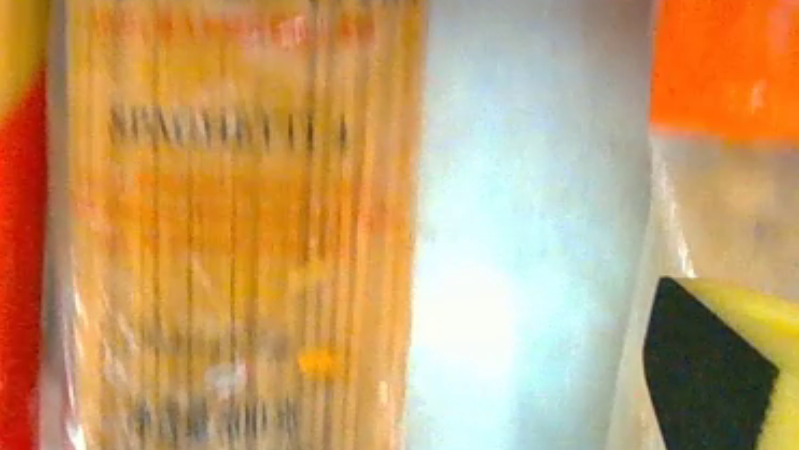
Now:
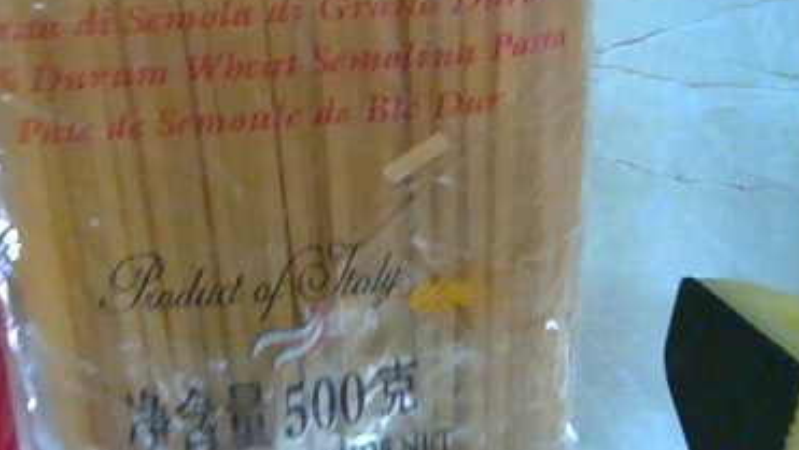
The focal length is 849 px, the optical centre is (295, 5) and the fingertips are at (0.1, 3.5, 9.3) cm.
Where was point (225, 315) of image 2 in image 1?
[190, 357]
